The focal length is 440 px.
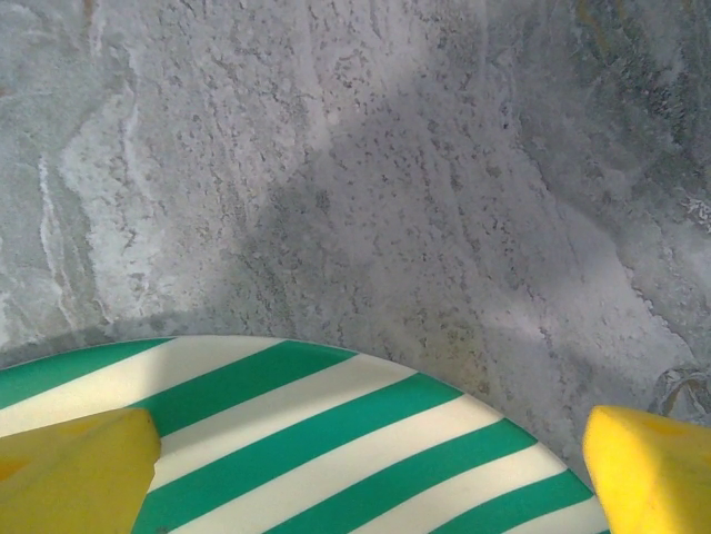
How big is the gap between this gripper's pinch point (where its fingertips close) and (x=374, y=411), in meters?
0.007

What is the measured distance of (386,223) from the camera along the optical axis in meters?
0.103

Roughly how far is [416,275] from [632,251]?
6.3 centimetres

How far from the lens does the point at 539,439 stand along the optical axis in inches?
4.57

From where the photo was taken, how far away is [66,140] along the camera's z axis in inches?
3.41

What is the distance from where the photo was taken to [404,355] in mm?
106

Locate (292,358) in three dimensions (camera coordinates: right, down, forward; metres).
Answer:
(-0.015, 0.020, 0.094)

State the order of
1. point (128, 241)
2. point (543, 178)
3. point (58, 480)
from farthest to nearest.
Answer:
point (543, 178)
point (128, 241)
point (58, 480)

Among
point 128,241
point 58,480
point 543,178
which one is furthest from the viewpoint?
point 543,178

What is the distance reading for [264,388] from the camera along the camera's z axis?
0.094 m

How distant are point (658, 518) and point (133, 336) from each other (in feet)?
0.339

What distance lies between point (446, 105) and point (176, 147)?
0.203 feet

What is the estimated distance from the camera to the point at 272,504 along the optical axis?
9.8 centimetres

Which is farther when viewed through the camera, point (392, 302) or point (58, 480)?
point (392, 302)

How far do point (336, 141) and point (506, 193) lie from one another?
1.74 inches

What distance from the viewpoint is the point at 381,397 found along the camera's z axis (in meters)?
0.099

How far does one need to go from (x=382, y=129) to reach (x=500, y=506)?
9.6 centimetres

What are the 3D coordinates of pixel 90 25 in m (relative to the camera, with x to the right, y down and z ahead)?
(-0.054, -0.048, 0.086)

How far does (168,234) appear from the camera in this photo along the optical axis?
3.63 inches

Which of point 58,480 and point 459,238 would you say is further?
point 459,238

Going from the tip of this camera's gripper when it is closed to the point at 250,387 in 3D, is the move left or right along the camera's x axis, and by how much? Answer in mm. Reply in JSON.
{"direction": "left", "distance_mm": 25}

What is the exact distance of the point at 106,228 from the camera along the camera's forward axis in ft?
0.293

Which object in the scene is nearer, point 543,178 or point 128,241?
point 128,241

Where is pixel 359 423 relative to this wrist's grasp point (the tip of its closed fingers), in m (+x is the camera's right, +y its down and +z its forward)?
(-0.002, 0.000, 0.006)

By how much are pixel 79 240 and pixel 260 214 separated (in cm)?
3.7

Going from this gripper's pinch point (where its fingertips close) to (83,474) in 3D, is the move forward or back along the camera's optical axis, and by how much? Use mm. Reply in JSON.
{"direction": "back", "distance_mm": 20}

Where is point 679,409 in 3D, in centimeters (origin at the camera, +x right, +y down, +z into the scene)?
(9.3, 4.2, 12.6)
